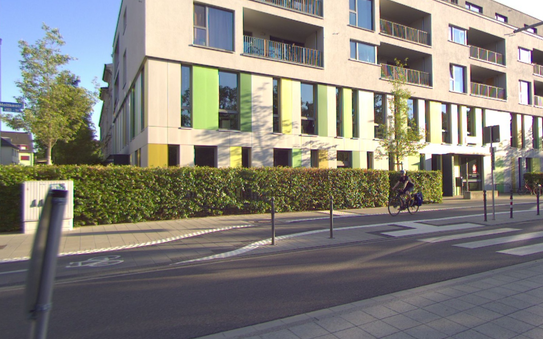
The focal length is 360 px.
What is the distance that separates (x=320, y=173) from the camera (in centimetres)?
1592

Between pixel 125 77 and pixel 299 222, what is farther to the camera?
pixel 125 77

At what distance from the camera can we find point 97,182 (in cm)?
1202

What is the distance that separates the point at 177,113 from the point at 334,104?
9.10m

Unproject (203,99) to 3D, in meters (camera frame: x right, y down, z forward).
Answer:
(-3.27, -3.25, 17.66)

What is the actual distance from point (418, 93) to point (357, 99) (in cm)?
545

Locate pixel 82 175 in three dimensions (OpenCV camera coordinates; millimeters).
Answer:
(-5825, 182, 11713)

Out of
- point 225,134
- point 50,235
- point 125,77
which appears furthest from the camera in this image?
point 125,77

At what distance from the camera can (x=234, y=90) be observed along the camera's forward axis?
18.7 meters

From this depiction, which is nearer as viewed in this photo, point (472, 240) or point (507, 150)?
point (472, 240)

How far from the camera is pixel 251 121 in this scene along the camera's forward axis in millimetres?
18773

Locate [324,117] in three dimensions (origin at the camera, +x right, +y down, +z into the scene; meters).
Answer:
(3.13, -2.96, 20.83)

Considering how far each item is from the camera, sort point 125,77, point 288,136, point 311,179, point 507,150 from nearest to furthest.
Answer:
point 311,179 → point 288,136 → point 125,77 → point 507,150

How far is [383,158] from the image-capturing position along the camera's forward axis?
2290 centimetres

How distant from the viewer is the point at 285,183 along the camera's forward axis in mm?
15377

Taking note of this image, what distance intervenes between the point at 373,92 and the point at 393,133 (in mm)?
4200

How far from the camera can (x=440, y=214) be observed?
503 inches

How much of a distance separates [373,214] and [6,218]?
11.5 meters

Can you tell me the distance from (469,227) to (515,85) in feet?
88.1

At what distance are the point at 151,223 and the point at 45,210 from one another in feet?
9.32

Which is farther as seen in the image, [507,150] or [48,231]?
[507,150]

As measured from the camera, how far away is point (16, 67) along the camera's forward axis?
12.7 meters

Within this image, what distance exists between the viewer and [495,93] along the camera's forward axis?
1134 inches
